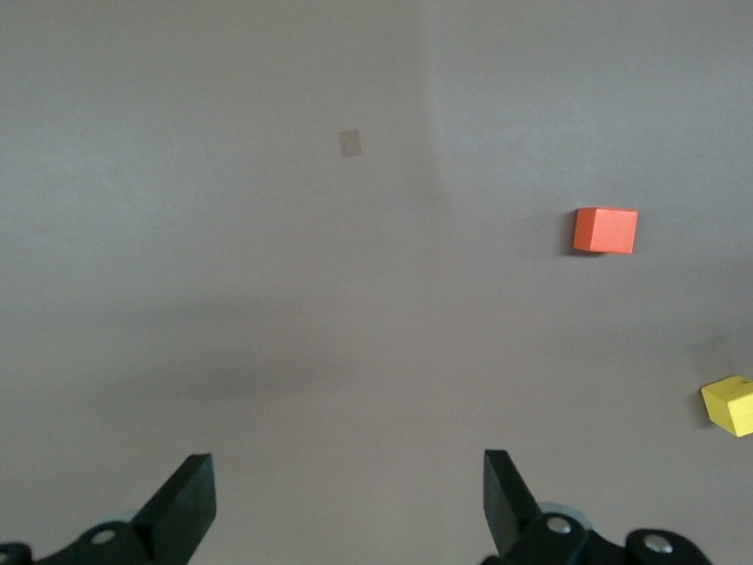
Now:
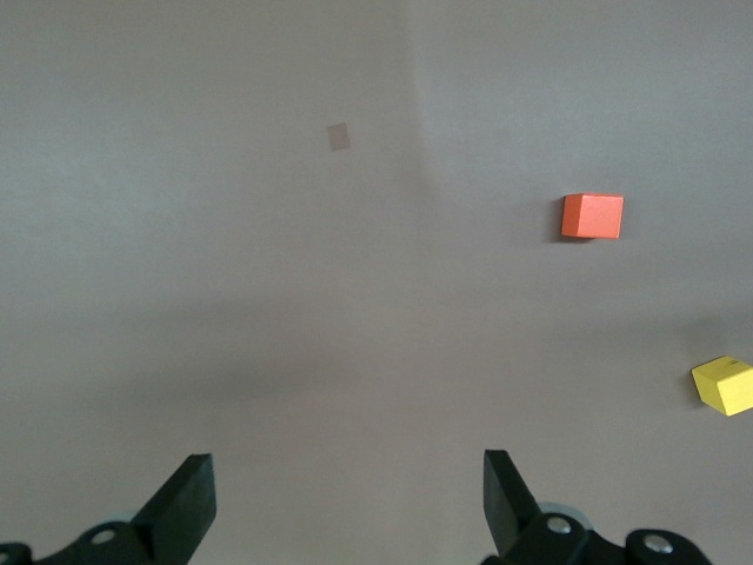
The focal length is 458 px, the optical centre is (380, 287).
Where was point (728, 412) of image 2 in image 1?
[739, 433]
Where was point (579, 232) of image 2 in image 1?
[591, 246]
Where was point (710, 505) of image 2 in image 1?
[716, 526]
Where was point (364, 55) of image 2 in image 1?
[378, 62]
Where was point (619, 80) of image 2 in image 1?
[636, 94]
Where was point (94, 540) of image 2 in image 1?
on the gripper
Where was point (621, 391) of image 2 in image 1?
[629, 408]
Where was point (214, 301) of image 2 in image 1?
[219, 306]
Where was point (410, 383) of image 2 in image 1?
[415, 394]
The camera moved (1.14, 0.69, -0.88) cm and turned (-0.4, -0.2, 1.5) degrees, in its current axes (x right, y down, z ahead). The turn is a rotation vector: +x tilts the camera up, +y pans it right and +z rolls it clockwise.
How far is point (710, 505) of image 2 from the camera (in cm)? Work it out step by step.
In image 1: (716, 526)
Lens distortion: small
With the camera's turn undone = (716, 526) rotated by (0.4, 0.2, -1.5) degrees = (723, 514)
Shift in x = 723 - 710 = 13 px
Pixels from centre = 723 - 380 = 343 px
Depth = (focal length * move right - pixels from centre * move ahead) / shift = (458 * 1.14 - 343 * (-0.88)) / 13 = (522.12 - (-301.84)) / 13 = 823.96 / 13 = 63.4 cm
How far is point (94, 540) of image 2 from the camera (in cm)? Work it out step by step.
In image 1: it moves with the camera, so can't triangulate
Depth ~ 10.2 cm
